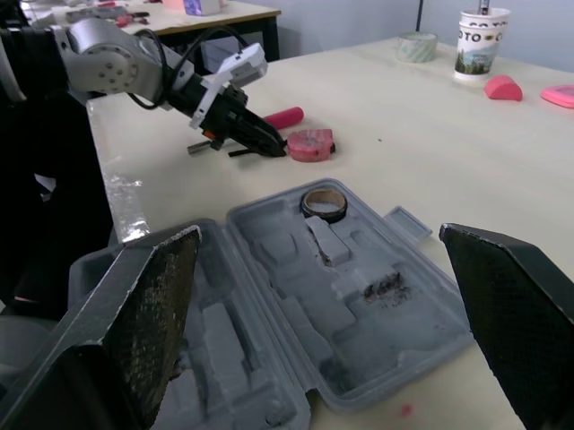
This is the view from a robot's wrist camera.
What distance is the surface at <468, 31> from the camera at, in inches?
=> 22.4 inches
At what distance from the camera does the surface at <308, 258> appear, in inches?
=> 11.1 inches
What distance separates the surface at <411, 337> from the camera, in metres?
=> 0.223 metres
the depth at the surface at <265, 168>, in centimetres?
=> 42.1 centimetres
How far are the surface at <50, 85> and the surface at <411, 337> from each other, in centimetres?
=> 37.6 centimetres
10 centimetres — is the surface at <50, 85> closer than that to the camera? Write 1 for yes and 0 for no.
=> 0
